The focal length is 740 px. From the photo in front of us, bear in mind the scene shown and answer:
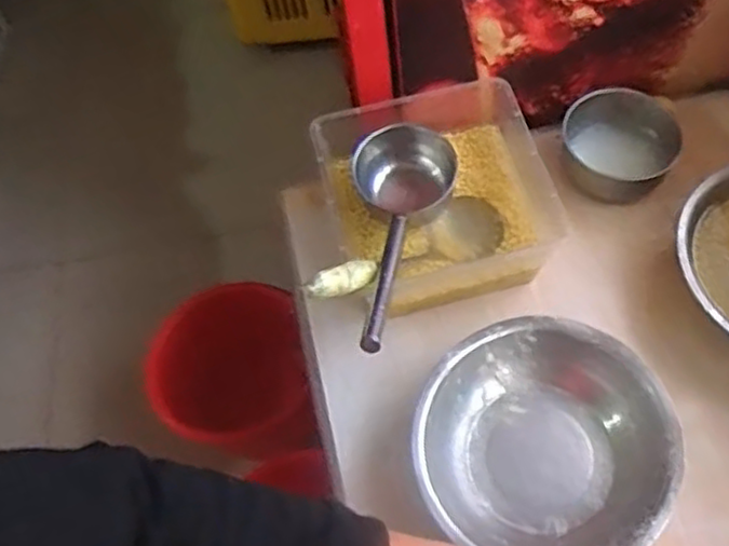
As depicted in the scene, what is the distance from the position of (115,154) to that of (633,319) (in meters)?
1.485

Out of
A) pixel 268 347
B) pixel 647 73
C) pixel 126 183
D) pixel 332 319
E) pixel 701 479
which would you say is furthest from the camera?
pixel 126 183

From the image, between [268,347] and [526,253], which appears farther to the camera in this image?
[268,347]

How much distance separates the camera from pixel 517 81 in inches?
46.26

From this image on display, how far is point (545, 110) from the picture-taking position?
120.5 cm

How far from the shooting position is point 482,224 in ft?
3.432

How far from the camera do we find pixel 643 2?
1040mm

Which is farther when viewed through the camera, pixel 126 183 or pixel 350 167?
pixel 126 183

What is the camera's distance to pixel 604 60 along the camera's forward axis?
112.4 cm

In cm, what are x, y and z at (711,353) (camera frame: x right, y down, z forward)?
(47.9, 11.2, 98.8)

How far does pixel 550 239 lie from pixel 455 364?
0.676ft

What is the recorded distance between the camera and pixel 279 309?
53.75 inches

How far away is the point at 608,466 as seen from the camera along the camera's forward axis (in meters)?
0.925

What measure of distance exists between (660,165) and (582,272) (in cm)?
20.8

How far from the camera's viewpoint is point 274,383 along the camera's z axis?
1.287 m

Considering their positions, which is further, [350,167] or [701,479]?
[350,167]

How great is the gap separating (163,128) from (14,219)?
1.399 ft

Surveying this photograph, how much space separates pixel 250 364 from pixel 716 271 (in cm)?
77.5

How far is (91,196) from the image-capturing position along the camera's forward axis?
1961 millimetres

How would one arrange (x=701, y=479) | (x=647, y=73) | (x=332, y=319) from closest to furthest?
(x=701, y=479) → (x=332, y=319) → (x=647, y=73)

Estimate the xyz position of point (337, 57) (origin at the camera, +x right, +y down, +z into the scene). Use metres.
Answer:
(-0.067, -0.547, 1.881)

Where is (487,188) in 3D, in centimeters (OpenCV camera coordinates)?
(18.2, -12.5, 108.2)

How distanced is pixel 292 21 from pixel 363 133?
965mm
